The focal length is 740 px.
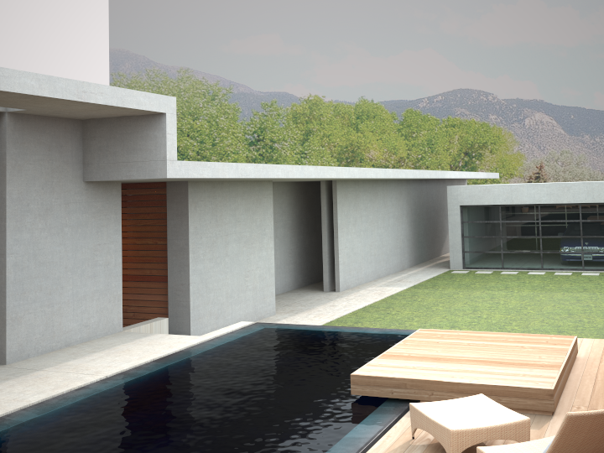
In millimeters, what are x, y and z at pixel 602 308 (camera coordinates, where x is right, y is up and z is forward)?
(6542, -1773, 16185)

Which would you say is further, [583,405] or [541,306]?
[541,306]

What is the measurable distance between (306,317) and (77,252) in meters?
6.33

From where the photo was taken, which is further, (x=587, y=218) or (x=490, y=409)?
(x=587, y=218)

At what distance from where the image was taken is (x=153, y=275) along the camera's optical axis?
1517 centimetres

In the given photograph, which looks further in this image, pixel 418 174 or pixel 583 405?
pixel 418 174

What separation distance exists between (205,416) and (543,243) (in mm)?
18430

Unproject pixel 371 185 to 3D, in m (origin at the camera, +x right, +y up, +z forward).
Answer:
(2.10, 1.23, 22.40)

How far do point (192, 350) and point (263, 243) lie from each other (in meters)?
5.98

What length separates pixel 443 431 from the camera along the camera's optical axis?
5901 millimetres

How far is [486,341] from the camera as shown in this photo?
9054 mm

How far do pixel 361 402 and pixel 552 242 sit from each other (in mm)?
17525

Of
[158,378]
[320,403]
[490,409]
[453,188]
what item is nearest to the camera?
[490,409]

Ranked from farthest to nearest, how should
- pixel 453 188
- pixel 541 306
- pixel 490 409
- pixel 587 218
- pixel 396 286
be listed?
pixel 453 188 → pixel 587 218 → pixel 396 286 → pixel 541 306 → pixel 490 409

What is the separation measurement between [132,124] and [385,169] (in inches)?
374

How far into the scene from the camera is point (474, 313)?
1612 centimetres

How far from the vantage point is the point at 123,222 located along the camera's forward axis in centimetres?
1459

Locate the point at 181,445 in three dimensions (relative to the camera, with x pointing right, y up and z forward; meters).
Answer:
(-1.02, -1.84, 6.64)

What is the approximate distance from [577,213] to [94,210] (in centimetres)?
1665

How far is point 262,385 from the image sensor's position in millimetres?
8478

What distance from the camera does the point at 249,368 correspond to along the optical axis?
9.28m

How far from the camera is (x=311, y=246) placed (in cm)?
2202

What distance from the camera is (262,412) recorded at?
7473 millimetres
